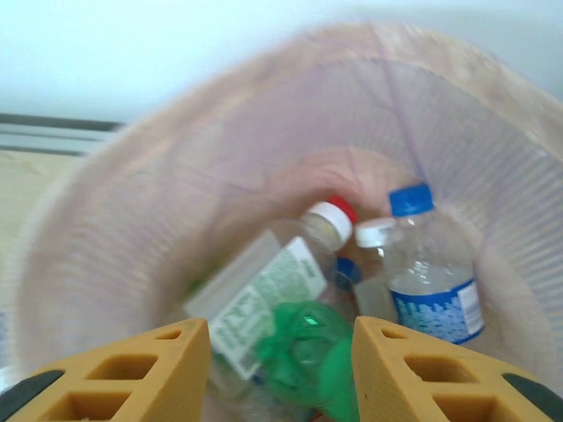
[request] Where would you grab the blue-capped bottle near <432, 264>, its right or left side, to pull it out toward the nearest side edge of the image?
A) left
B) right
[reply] B
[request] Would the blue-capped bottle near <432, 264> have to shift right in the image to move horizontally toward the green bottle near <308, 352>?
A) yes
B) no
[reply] B
